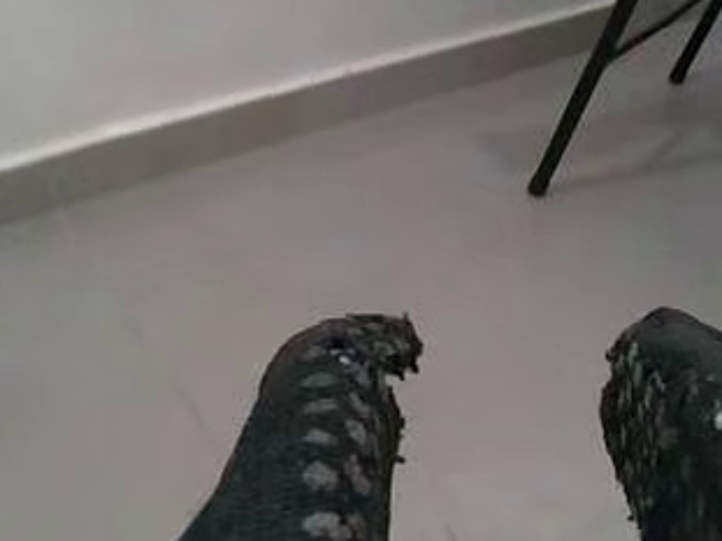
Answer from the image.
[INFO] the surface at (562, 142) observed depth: 113 centimetres
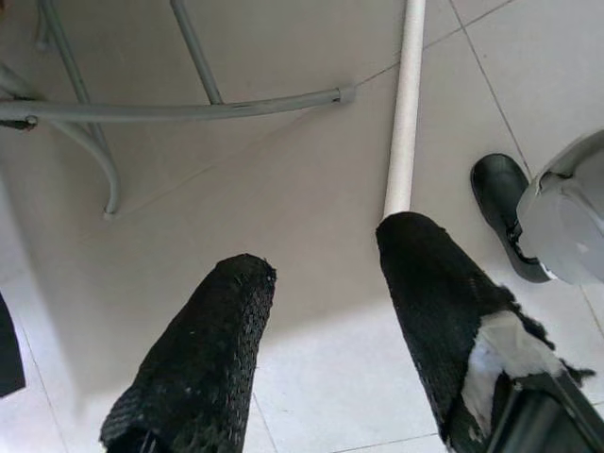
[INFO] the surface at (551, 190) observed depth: 25 centimetres
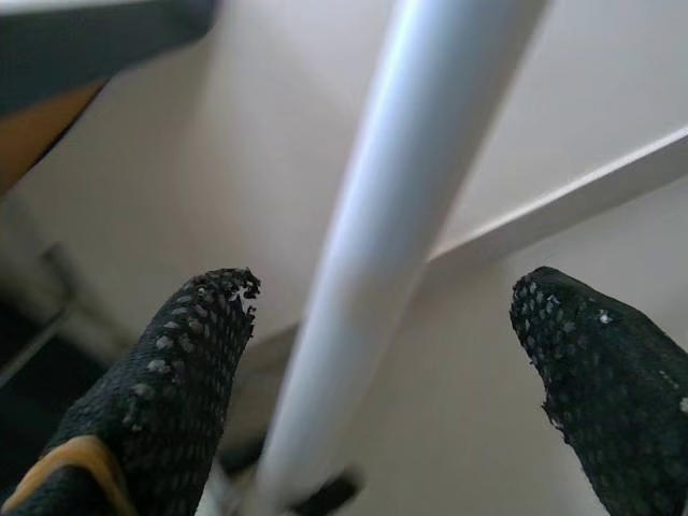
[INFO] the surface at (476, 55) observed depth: 11 centimetres
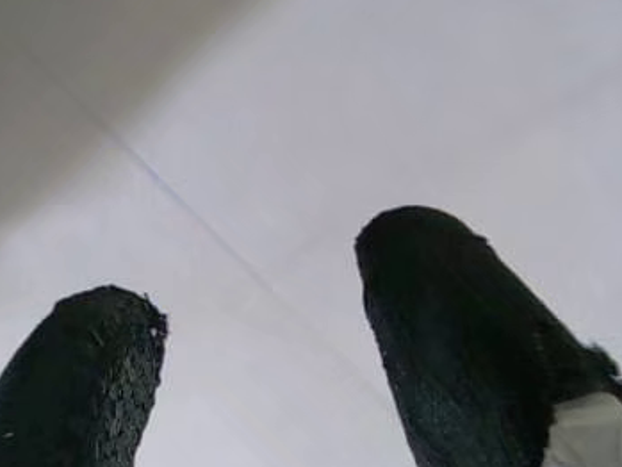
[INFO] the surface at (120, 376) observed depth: 8 centimetres
